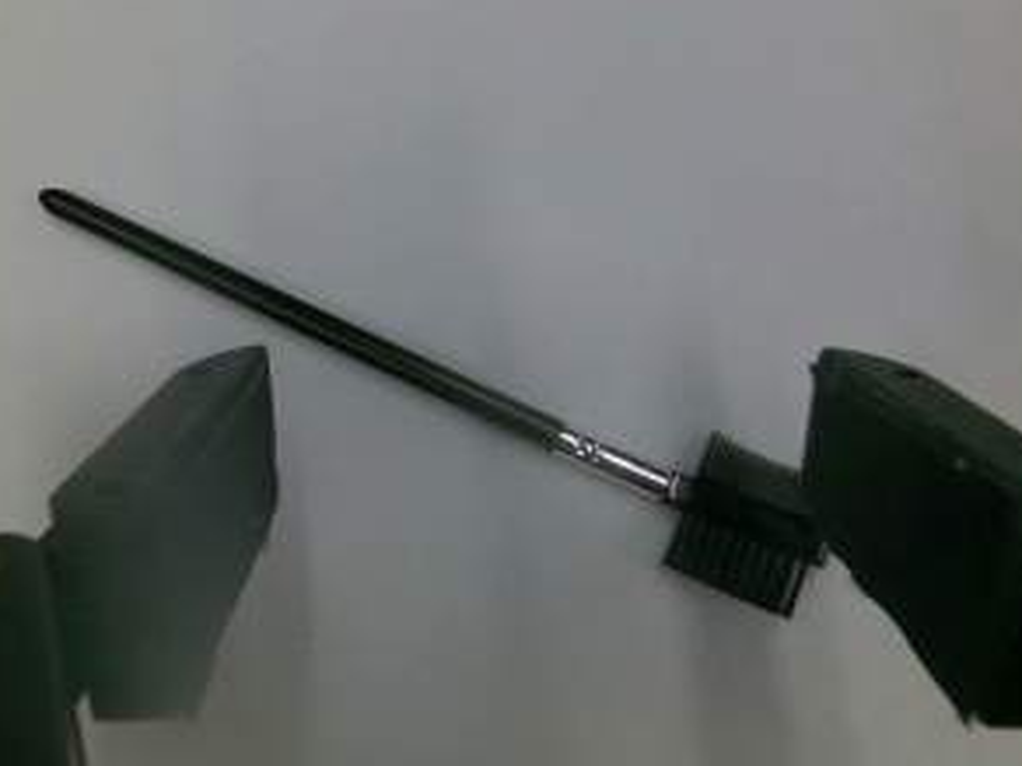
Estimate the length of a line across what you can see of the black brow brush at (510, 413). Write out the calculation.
Actual span ≈ 16.4 cm
Opposite edges: (44, 193), (819, 560)
Apparent span = √((819 − 44)² + (560 − 193)²) = 858 px
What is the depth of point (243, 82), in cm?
15.6
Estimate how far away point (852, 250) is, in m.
0.137
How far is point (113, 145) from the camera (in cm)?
15.7
